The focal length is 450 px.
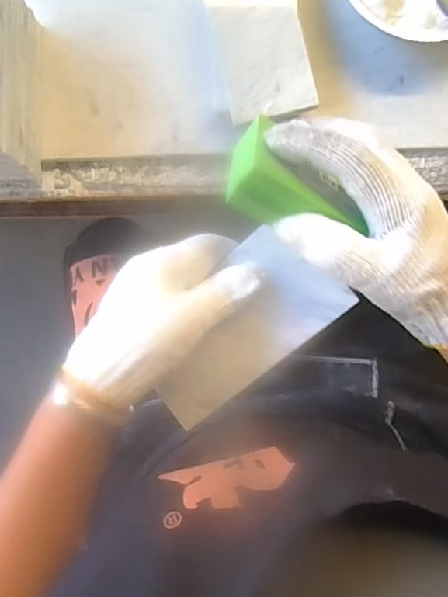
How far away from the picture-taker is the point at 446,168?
1.356 feet

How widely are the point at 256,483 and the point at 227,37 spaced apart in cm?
35.5

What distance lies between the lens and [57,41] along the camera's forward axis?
423 mm

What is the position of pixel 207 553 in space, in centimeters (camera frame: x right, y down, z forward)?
(-0.8, 12.5, 22.6)

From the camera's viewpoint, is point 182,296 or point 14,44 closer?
point 182,296

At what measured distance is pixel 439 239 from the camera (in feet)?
0.830

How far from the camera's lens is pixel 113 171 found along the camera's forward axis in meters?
0.435

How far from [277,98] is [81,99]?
18.8cm

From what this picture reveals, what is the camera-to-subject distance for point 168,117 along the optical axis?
425 mm

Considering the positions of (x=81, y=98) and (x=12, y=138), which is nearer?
(x=12, y=138)

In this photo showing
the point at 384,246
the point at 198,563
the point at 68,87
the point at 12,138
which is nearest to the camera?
the point at 198,563

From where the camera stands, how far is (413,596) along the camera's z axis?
7.91 inches

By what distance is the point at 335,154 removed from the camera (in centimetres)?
23.9

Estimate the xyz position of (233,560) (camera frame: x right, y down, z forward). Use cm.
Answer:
(0.5, 12.6, 22.2)

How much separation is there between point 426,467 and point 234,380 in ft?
0.429

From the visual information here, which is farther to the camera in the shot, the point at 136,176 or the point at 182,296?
the point at 136,176

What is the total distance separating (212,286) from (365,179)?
11.0cm

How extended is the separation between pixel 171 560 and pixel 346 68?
414mm

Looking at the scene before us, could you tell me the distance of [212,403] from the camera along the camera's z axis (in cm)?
31.8

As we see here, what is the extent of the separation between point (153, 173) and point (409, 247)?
0.270 meters

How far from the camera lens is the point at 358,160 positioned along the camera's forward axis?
9.35 inches

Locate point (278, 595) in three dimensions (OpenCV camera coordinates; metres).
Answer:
(0.024, 0.132, 0.206)

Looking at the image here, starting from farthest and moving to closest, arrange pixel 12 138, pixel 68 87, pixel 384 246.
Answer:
pixel 68 87 → pixel 12 138 → pixel 384 246
